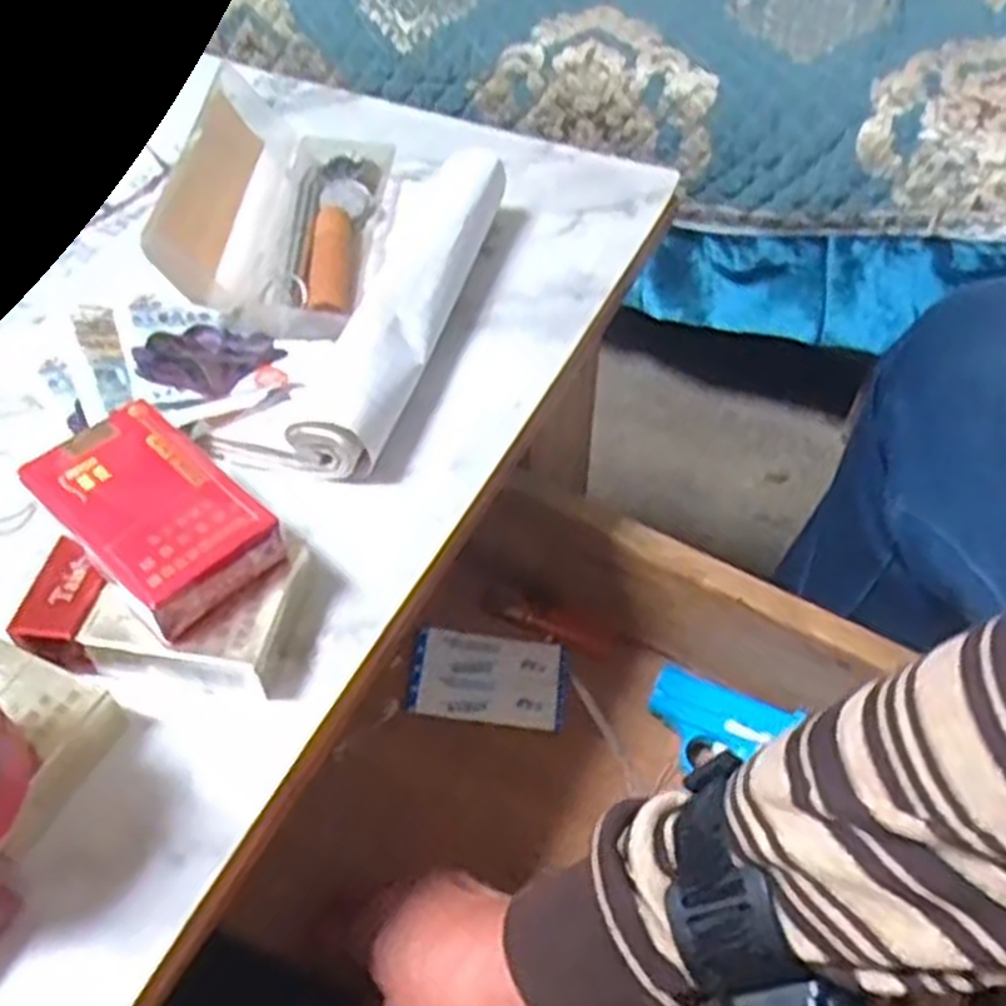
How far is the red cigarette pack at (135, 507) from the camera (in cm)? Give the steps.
Edge pixels: (86, 429), (230, 595)
Physical size parallel to the image plane ~ 7.8 cm
Size in pixels = sqrt((230 - 86)**2 + (595 - 429)**2) = 220 px
Focal length ~ 990 px
Distance from the camera = focal length * physical size / size in pixels = 990 * 7.8 / 220 = 35.1 cm
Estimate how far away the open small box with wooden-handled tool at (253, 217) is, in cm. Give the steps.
Edge pixels: (320, 137), (233, 324)
Physical size parallel to the image plane ~ 10.1 cm
Size in pixels = sqrt((320 - 233)**2 + (324 - 137)**2) = 206 px
Distance from the camera = focal length * physical size / size in pixels = 990 * 10.1 / 206 = 48.5 cm
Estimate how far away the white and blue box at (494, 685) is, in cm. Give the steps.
Edge pixels: (410, 669), (561, 690)
Physical size parallel to the image plane ~ 8.8 cm
Size in pixels = sqrt((561 - 410)**2 + (690 - 669)**2) = 152 px
Distance from the camera = focal length * physical size / size in pixels = 990 * 8.8 / 152 = 57.3 cm
